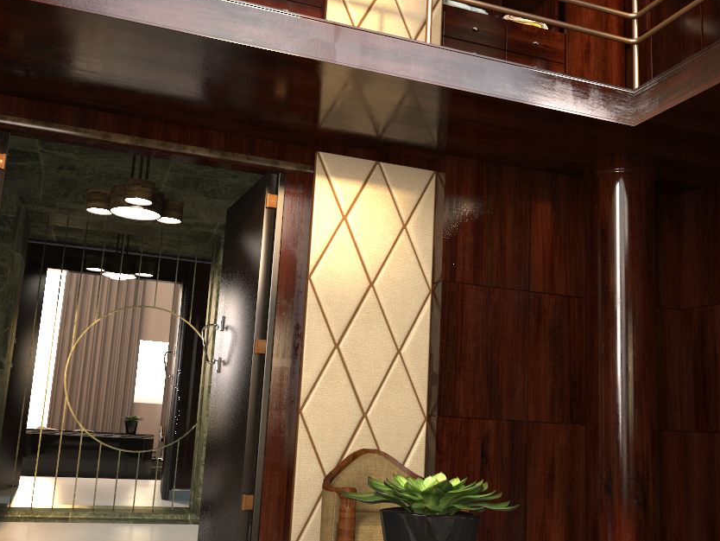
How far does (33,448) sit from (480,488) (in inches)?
166

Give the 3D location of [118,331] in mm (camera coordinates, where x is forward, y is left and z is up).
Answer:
(4916, 1558, -393)

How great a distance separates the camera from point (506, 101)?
3020 mm

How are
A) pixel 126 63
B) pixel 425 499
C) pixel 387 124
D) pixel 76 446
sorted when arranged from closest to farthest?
pixel 425 499 < pixel 126 63 < pixel 387 124 < pixel 76 446

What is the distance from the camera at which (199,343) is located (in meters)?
5.08

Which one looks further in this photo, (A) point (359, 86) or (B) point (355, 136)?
(B) point (355, 136)

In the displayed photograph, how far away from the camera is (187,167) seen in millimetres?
4337

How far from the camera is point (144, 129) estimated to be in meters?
3.39

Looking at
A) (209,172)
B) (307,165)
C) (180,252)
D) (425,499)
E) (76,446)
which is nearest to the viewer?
(425,499)

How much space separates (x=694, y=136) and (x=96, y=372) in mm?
3670

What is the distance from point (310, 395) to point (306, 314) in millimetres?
354

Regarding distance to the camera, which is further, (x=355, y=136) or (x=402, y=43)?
(x=355, y=136)

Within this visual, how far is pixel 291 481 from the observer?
327cm

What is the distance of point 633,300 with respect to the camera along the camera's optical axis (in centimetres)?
339

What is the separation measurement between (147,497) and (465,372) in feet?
8.08

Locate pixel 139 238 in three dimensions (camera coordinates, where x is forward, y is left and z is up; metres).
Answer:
(5.06, 1.46, 0.21)

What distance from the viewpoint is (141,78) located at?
117 inches

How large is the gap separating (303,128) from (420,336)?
1.08m

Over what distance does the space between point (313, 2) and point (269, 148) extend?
2.49ft

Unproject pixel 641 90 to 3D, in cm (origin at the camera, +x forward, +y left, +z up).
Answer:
(319, -116, 74)

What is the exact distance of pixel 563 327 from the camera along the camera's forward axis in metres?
3.69

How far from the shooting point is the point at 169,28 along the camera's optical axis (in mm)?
2589

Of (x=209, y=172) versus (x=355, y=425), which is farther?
(x=209, y=172)
